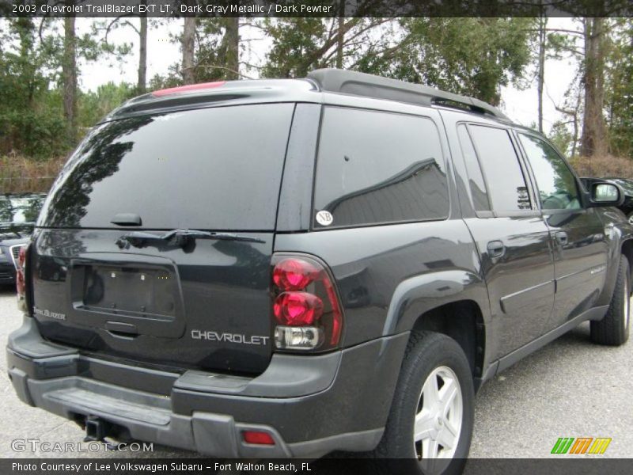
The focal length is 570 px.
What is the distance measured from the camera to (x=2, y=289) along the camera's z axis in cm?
891

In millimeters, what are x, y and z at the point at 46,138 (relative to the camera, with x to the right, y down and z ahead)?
(-11849, -4320, 25203)

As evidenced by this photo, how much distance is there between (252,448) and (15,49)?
2746cm

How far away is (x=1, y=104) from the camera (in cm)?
2470

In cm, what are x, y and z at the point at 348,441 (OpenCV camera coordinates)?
(13, 80, 227)

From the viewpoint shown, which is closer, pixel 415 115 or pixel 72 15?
pixel 415 115

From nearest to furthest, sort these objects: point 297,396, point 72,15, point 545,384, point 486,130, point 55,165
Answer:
point 297,396
point 486,130
point 545,384
point 55,165
point 72,15

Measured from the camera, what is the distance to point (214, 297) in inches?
90.5

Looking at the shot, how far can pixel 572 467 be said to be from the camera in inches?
121

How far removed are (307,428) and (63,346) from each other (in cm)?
137

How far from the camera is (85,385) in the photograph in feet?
8.58

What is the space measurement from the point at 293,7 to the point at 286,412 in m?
15.4

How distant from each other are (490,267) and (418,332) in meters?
0.65

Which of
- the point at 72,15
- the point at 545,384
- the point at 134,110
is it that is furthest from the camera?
the point at 72,15

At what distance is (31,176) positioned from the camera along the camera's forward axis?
17891mm

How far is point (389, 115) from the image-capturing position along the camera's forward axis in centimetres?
284

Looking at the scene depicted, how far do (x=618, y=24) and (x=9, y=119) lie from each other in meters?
25.7

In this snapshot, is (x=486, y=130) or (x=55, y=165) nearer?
(x=486, y=130)

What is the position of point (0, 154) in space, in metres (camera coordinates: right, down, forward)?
(-13.19, -3.45, 23.98)

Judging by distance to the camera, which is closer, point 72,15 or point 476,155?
point 476,155

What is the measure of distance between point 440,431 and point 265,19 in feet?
52.8

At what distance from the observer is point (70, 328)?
2.73 m

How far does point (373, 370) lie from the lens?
2.31m
